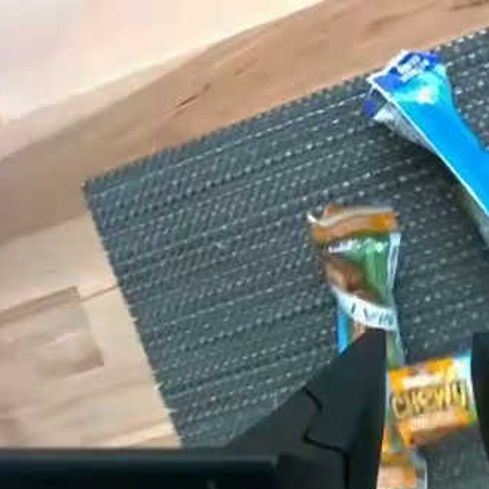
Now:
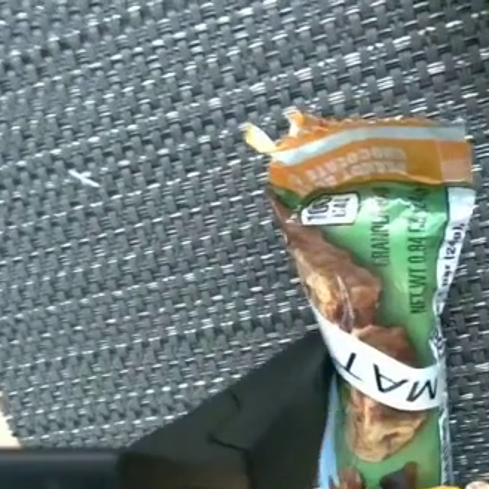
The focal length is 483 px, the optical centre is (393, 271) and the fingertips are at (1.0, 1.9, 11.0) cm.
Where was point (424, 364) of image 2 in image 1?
[385, 305]
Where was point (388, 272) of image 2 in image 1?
[367, 268]
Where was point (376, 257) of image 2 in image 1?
[361, 263]
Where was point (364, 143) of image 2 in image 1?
[353, 216]
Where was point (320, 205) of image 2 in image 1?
[336, 244]
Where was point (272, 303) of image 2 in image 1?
[311, 300]
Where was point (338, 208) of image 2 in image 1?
[343, 244]
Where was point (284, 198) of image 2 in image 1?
[320, 243]
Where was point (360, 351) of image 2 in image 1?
[357, 302]
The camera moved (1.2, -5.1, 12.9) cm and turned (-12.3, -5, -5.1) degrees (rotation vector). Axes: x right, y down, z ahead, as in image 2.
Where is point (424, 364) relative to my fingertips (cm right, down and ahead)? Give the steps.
Match in image 1: (385, 305)
Lens distortion: small
Corrected for the turn = (385, 305) rotated by (12.3, 5, 5.1) degrees = (429, 202)
Parallax in y = 202 - 364 = -162 px
Pixels from centre = 202 - 271 = -69 px
Depth = (focal length · move down - pixels from centre · move ahead) / parallax = (483 · (-5.1) - (-69) · 12.9) / (-162) = (-2463.3 - (-890.1)) / (-162) = -1573.2 / (-162) = 9.7 cm
Right of the camera = (x - centre x) · depth / focal length = (424 - 393) · 9.7 / 483 = 0.6 cm
Down from the camera = (y - centre y) · depth / focal length = (364 - 271) · 9.7 / 483 = 1.9 cm
Offset = (right, down, depth) - fingertips = (0.6, 1.9, 9.7) - (1.0, 1.9, 11.0) = (-0.4, 0.0, -1.3) cm
Would the fingertips close on that exact spot? yes
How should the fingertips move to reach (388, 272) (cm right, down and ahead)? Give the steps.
Match in image 1: (367, 268)
Lens distortion: small
Corrected for the turn = (367, 268) rotated by (12.3, 5, 5.1) degrees = (414, 162)
Parallax in y = 162 - 272 = -110 px
Pixels from centre = 162 - 271 = -109 px
Depth = (focal length · move down - pixels from centre · move ahead) / parallax = (483 · (-5.1) - (-109) · 12.9) / (-110) = (-2463.3 - (-1406.1)) / (-110) = -1057.2 / (-110) = 9.6 cm
Right of the camera = (x - centre x) · depth / focal length = (388 - 393) · 9.6 / 483 = -0.1 cm
Down from the camera = (y - centre y) · depth / focal length = (272 - 271) · 9.6 / 483 = 0.0 cm
Offset = (right, down, depth) - fingertips = (-0.1, 0.0, 9.6) - (1.0, 1.9, 11.0) = (-1.1, -1.9, -1.4) cm
Would the fingertips close on that exact spot? no
